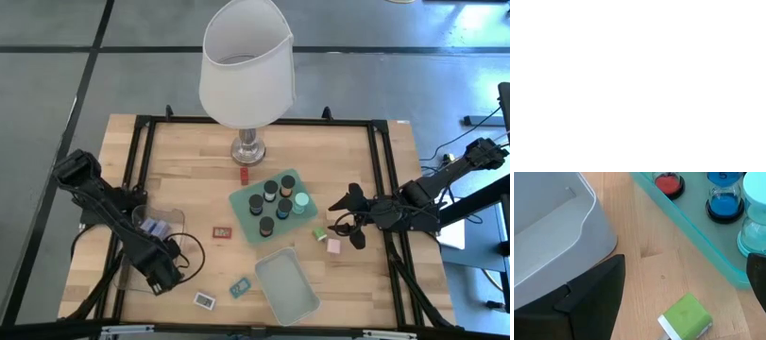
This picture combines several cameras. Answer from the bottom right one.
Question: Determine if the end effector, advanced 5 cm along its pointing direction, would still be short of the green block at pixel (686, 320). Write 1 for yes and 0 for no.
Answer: 1

